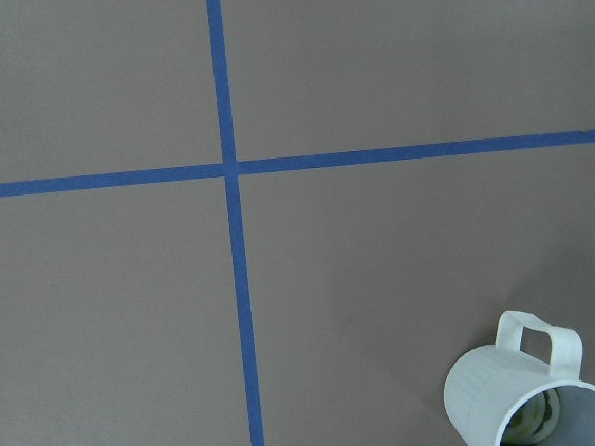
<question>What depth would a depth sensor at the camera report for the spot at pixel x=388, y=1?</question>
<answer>365mm.</answer>
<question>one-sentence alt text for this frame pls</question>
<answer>A white mug lies on its side on a grey surface marked with two crossing blue lines.</answer>
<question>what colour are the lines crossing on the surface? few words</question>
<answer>dark blue</answer>
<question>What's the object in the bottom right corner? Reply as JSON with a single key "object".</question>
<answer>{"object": "white mug"}</answer>
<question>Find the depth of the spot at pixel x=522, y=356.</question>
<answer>330mm.</answer>
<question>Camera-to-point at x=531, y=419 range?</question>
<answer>339mm.</answer>
